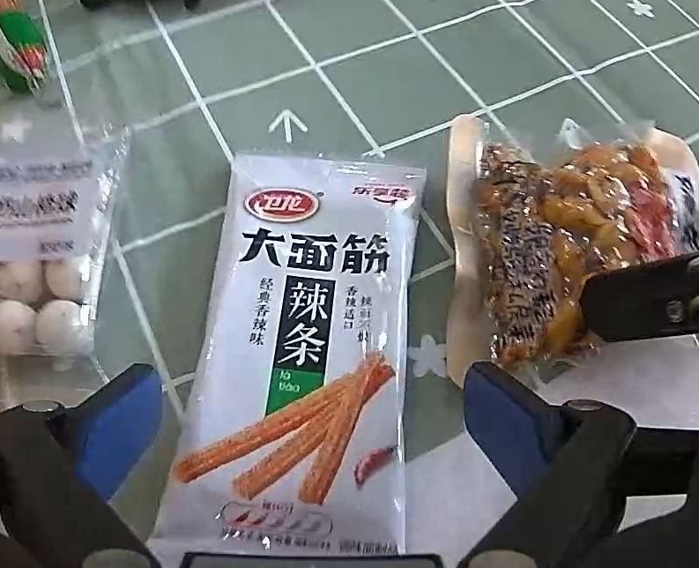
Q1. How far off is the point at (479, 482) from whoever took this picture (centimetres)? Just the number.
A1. 16.9

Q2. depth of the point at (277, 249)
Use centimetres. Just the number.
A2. 19.3

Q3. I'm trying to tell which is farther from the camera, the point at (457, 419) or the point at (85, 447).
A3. point at (457, 419)

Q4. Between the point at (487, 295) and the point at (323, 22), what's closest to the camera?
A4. point at (487, 295)

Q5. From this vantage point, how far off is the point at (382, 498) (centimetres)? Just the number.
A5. 15.8

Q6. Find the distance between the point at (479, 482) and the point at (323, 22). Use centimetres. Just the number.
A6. 19.1

